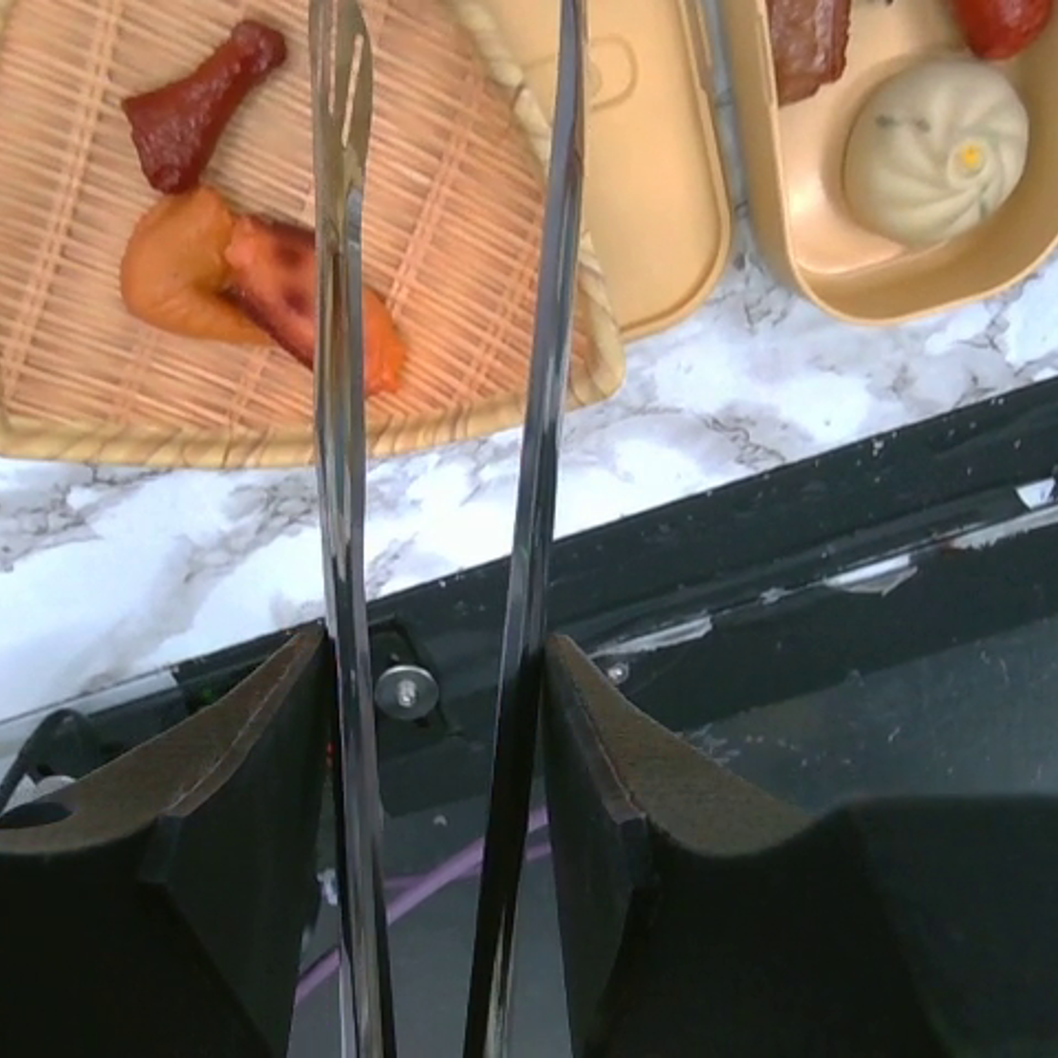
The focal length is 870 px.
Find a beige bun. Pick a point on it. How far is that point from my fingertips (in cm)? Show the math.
Where the fingertips would meet: at (435, 649), depth ≈ 14.9 cm
Beige bun: at (935, 137), depth ≈ 28.0 cm
Ahead = object depth - fingertip depth = 28.0 - 14.9 = 13.1 cm
Right of the fingertips ≈ 15.8 cm
Down from the fingertips ≈ -15.0 cm
Straight-line distance = √(ahead² + right² + down²) = √(13.1² + 15.8² + (-15.0)²) = 25.4 cm
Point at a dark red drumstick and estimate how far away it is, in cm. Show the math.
Pixel: (203, 100)
Edges: (139, 156), (286, 58)
Size in the image = √((286 - 139)² + (156 - 58)²) = 177 px
Real size ≈ 5.7 cm
Depth = focal length · real size / size in the image = 870 · 5.7 / 177 = 28.0 cm
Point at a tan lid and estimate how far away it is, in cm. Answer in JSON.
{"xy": [644, 155], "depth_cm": 30.5}
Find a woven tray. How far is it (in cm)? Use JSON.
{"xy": [49, 353], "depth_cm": 30.6}
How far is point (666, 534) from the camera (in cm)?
38.6
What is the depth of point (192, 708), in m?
0.390
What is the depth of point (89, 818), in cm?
7.0
